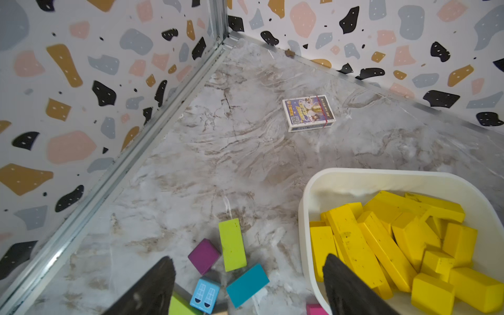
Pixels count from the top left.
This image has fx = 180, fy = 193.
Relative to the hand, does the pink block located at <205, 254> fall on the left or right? The answer is left.
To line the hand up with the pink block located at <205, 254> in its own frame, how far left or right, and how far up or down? It's 0.054 m left and 0.104 m down.
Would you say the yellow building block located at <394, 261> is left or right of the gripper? Right, judging by the image.
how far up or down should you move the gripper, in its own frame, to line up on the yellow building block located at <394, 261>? Move the gripper 0.104 m down.
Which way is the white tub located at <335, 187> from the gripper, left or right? right
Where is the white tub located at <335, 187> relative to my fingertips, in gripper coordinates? Go 0.131 m right, 0.064 m down and 0.163 m forward.
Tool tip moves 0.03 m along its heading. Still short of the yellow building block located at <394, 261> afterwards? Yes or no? yes
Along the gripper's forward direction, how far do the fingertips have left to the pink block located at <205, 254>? Around 0.087 m to go.
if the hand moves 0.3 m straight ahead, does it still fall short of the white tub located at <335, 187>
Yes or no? no
